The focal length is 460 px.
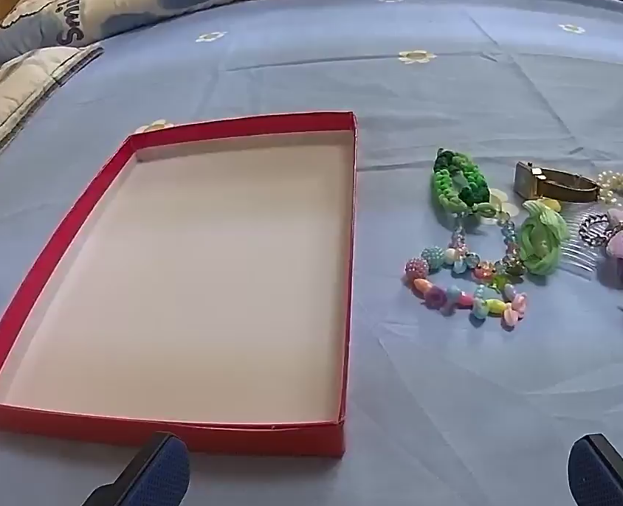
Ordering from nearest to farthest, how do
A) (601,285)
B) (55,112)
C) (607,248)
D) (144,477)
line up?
(144,477), (601,285), (607,248), (55,112)

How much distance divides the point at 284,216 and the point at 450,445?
0.630 ft

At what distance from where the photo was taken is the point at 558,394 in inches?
7.21

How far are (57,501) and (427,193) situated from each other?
0.30m

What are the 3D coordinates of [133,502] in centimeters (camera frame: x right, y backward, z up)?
(-3.9, -8.0, -5.0)

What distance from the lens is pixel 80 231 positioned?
12.61 inches

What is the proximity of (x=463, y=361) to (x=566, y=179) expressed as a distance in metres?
0.20

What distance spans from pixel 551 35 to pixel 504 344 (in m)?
0.60

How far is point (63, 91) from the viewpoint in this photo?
63.6 centimetres

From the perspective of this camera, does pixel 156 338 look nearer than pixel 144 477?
No

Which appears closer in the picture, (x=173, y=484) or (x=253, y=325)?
(x=173, y=484)

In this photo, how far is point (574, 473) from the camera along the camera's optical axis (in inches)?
3.62

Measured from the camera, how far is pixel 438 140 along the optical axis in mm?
372

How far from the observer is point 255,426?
16.4 centimetres

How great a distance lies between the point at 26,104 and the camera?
59.1 centimetres

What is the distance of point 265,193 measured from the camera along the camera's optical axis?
0.34 metres

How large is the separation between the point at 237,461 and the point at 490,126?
0.35 meters

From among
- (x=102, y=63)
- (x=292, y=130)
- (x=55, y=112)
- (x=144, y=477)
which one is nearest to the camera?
(x=144, y=477)

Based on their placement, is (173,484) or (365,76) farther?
(365,76)

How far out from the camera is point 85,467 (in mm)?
187

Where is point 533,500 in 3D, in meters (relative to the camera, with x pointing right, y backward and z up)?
(0.088, -0.148, -0.099)

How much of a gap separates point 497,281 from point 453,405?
87mm

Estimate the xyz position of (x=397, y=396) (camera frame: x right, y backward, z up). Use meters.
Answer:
(0.039, -0.199, -0.066)
